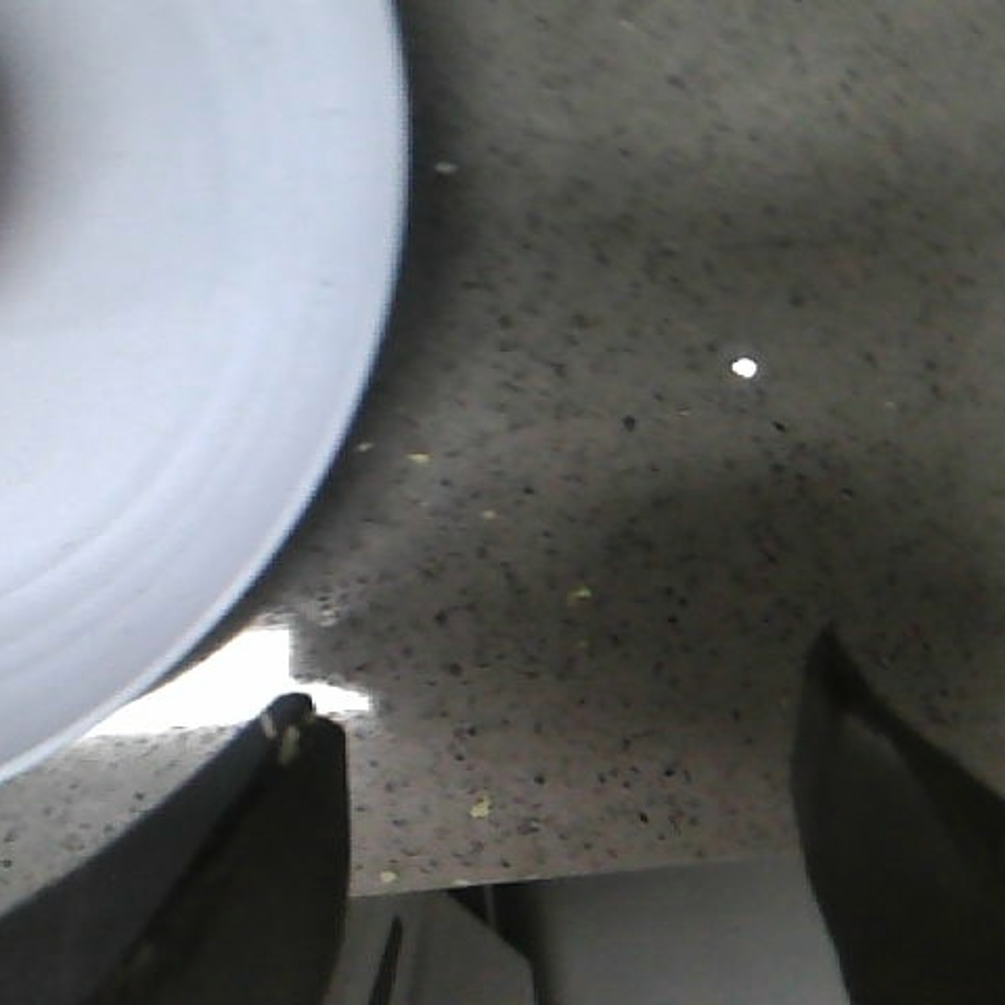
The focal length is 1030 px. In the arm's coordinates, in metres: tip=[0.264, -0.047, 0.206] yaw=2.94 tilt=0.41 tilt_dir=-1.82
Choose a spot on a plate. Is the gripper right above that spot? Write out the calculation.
Plate: at (128, 350)
Where the gripper would land: (558, 658)
Error right in the image ~ -0.084 m
Error up in the image ~ 0.065 m
Image right, in the arm's axes = (cos(yaw), sin(yaw)) = (cos(2.94), sin(2.94)) = (-0.980, 0.200)
Image up, in the arm's axes = (-sin(yaw), cos(yaw)) = (-0.200, -0.980)
Move = error right * image right + error up * image up = -0.084 * (-0.980, 0.200) + 0.065 * (-0.200, -0.980) = (0.069, -0.081) m
Goal = tip + move = (0.264, -0.047) + (0.069, -0.081) = (0.333, -0.128) m
Distance to move = sqrt(0.069**2 + (-0.081)**2) = 0.106 m
Lined up (within 0.02 m)? 0.106 >= 0.02, so no
